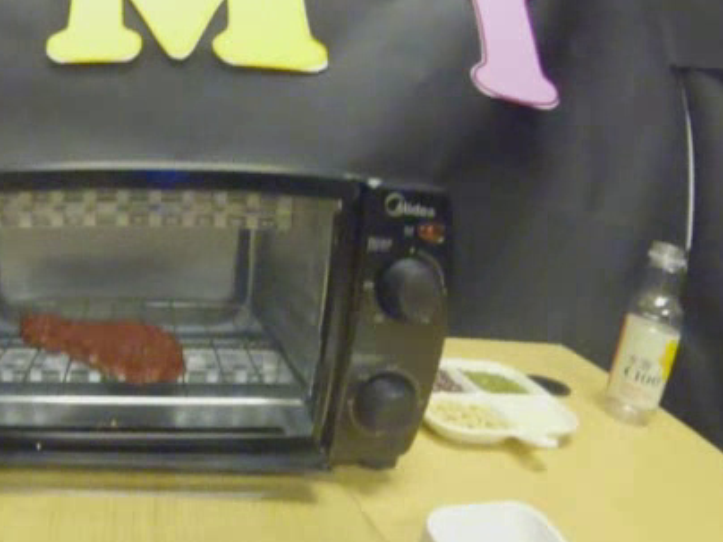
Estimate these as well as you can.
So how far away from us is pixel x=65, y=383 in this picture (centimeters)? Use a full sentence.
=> The range from the camera to pixel x=65, y=383 is 34.7 centimeters.
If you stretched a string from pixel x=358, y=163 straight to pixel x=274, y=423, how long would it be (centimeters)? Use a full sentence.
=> Measured point to point, pixel x=358, y=163 and pixel x=274, y=423 are 50.7 centimeters apart.
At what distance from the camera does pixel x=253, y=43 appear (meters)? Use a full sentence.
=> In this image, the depth of pixel x=253, y=43 is roughly 0.706 meters.
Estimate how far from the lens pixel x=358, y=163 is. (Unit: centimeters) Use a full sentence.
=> The distance from the camera to pixel x=358, y=163 is 76.7 centimeters.
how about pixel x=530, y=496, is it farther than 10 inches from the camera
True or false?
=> true
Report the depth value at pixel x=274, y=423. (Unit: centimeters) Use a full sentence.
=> The distance from the camera to pixel x=274, y=423 is 34.2 centimeters.
